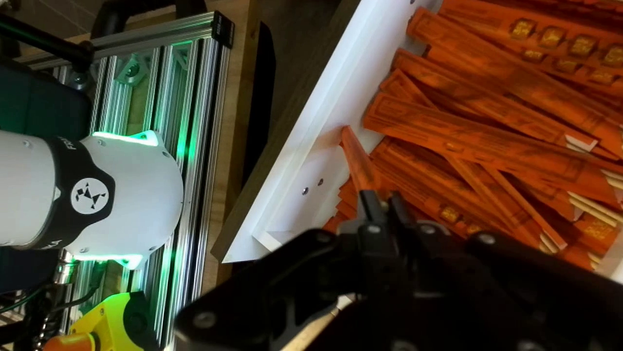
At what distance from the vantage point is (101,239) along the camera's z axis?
1.297ft

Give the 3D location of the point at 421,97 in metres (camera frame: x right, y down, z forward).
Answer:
(0.107, -0.078, 0.355)

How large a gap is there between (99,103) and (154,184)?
251 mm

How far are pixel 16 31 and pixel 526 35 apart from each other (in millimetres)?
656

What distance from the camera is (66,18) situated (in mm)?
1749

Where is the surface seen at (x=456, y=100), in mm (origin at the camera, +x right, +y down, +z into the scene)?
(137, -73, 345)

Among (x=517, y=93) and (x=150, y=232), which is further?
(x=150, y=232)

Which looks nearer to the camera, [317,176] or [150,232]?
[317,176]

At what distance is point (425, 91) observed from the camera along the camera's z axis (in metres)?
0.366

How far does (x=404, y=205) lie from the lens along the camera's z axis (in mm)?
150

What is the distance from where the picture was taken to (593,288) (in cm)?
9.6

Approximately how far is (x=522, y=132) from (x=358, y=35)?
17.0 centimetres

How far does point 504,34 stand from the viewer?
322 millimetres

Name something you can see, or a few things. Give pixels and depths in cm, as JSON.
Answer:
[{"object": "yellow box", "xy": [105, 316], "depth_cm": 41.6}]

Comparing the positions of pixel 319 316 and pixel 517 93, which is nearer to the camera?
pixel 319 316

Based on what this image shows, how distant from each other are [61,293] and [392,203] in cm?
50.6

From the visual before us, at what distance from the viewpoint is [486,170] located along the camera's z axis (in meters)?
0.325

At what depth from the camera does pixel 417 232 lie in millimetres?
127
